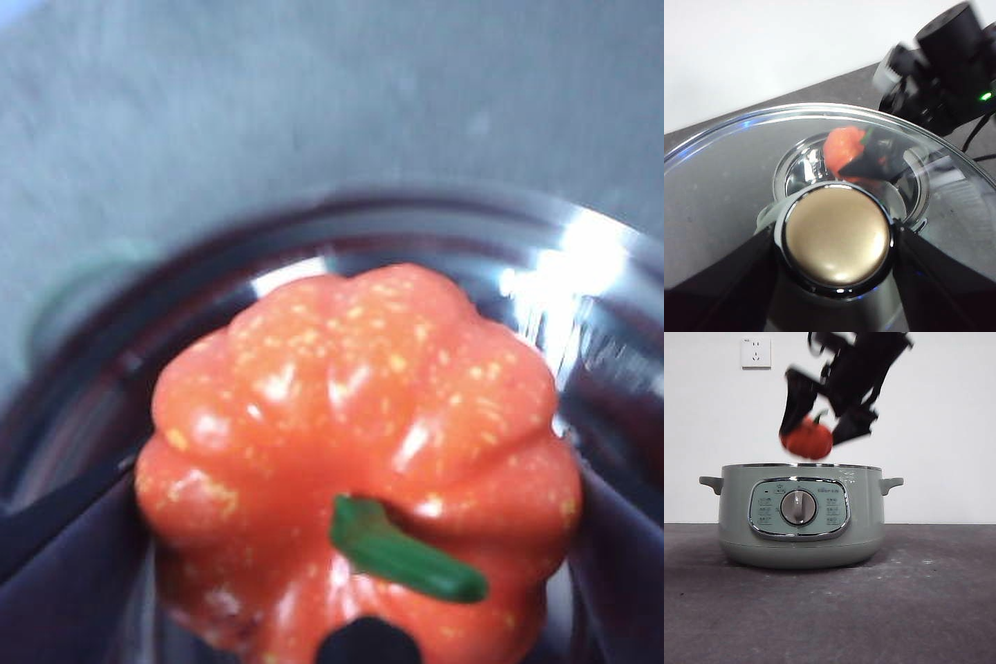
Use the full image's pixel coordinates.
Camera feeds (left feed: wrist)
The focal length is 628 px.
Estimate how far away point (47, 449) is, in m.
0.200
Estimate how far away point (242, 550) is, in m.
0.104
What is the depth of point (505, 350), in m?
0.110
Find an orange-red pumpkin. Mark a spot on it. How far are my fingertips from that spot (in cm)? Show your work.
Where the fingertips would meet: pixel (357, 455), depth: about 13.4 cm
Orange-red pumpkin: pixel (361, 435), depth: about 9.9 cm
Forward = object depth - fingertip depth = 9.9 - 13.4 = -3.5 cm
Right of the fingertips: about 0.1 cm
Down from the fingertips: about -1.0 cm
Distance = sqrt(forward^2 + right^2 + down^2) = sqrt((-3.5)^2 + 0.1^2 + (-1.0)^2) = 3.6 cm
